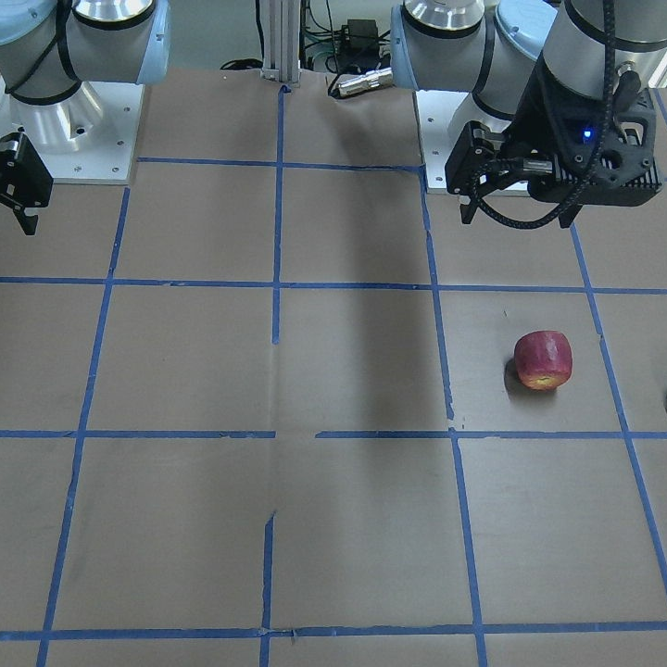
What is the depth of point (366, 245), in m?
1.021
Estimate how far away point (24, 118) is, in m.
1.025
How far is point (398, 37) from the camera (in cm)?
92.9
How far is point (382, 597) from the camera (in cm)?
76.0
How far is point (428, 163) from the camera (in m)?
1.093
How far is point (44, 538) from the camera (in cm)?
77.3
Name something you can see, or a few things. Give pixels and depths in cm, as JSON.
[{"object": "silver cylindrical connector", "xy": [370, 80], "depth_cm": 117.5}, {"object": "black power adapter", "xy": [358, 52], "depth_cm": 222.4}, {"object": "aluminium frame post", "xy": [280, 56], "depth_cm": 114.9}]
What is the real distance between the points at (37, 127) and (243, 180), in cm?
33.2
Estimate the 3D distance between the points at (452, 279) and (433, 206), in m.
0.144
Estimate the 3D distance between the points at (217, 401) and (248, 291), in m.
0.181
